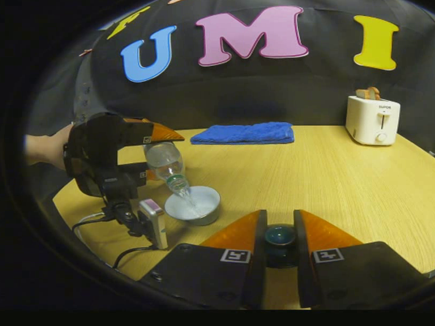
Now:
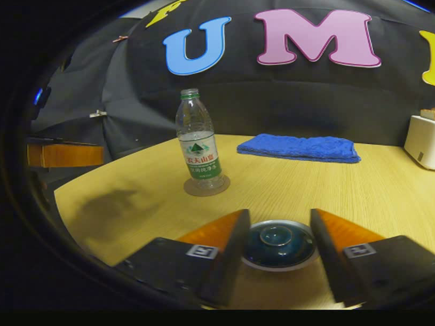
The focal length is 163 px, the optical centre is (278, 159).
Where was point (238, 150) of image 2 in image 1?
[192, 141]
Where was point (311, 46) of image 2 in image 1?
[243, 44]
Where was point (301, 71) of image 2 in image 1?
[237, 68]
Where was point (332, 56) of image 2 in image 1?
[262, 51]
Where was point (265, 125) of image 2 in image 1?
[213, 118]
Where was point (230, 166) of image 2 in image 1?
[186, 156]
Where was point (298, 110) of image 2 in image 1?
[238, 102]
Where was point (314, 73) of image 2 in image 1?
[248, 68]
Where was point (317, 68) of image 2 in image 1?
[250, 63]
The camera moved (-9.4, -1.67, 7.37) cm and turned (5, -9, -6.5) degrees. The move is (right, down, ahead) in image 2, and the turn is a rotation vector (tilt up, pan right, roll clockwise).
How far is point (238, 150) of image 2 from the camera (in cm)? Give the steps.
Match in image 1: (192, 141)
Lens distortion: too large to triangulate
Depth by eye ~ 45.5 cm
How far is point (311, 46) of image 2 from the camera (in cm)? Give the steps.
Match in image 1: (243, 44)
Lens distortion: too large to triangulate
Depth by eye ~ 33.5 cm
